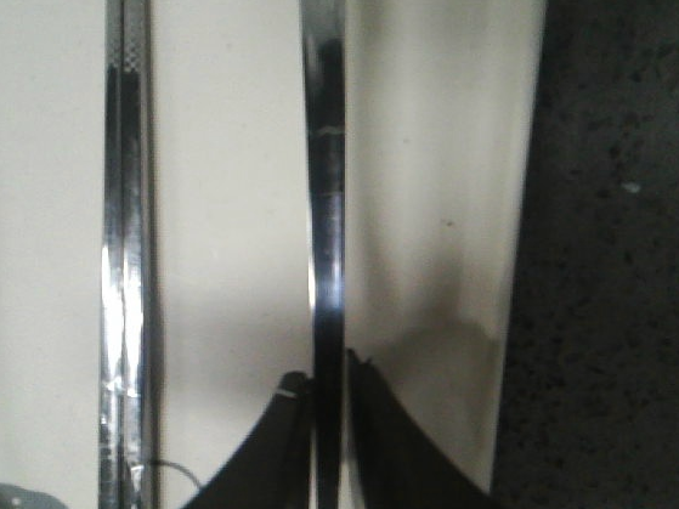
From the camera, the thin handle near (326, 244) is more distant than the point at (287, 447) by 35 mm.
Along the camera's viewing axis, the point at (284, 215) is 130 mm out.
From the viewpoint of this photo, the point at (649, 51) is 117 mm away.
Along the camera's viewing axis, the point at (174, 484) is 143 mm out.
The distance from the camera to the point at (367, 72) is 123 mm.
